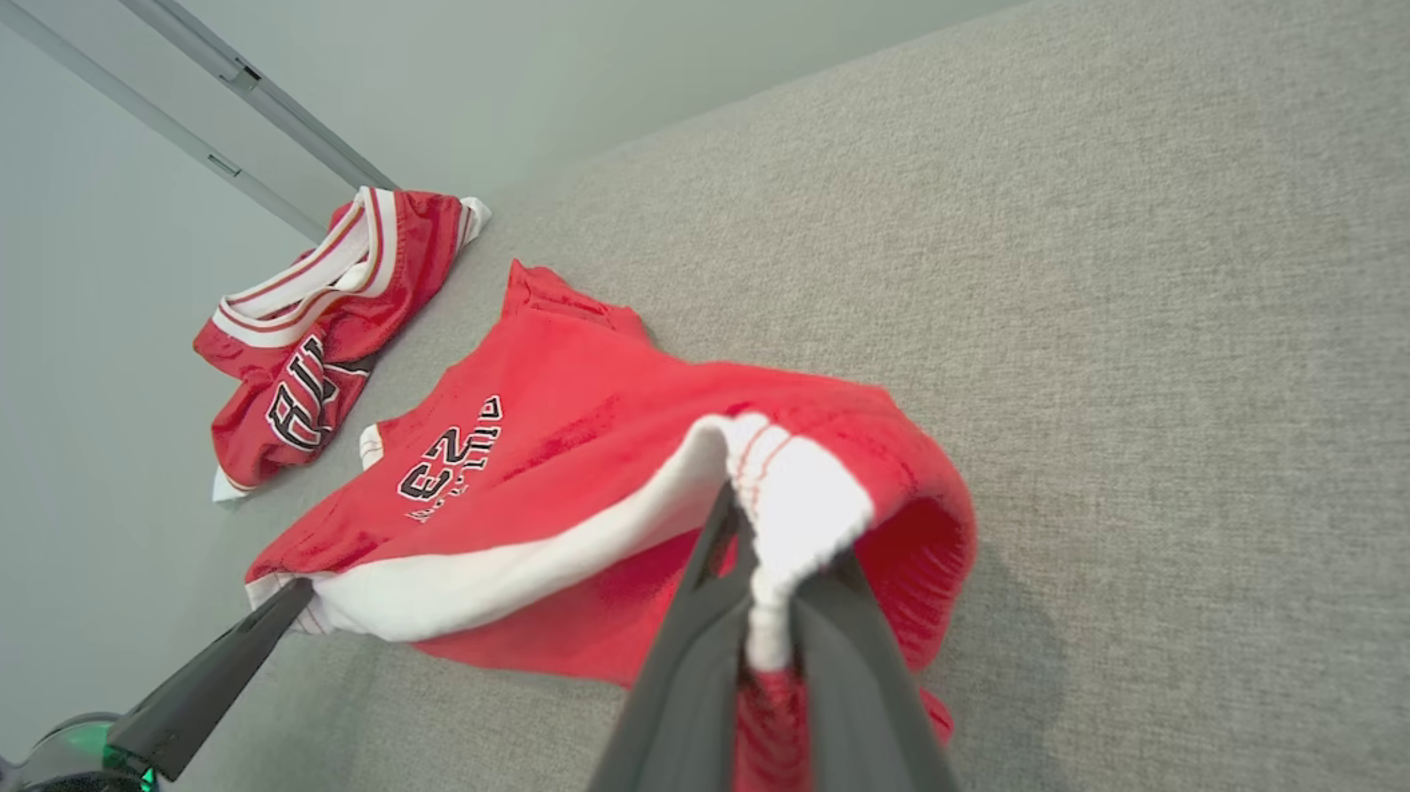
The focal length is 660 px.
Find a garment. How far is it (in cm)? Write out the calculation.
Pixel: (294, 335)
Endpoints: (215, 452), (405, 191)
Size in the image = √((405 - 215)² + (452 - 191)²) = 323 px
Actual size ≈ 21.3 cm
Depth = focal length · actual size / size in the image = 660 · 21.3 / 323 = 43.5 cm
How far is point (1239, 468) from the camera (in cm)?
14.8
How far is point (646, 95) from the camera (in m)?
0.696
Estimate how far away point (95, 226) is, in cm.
67.6
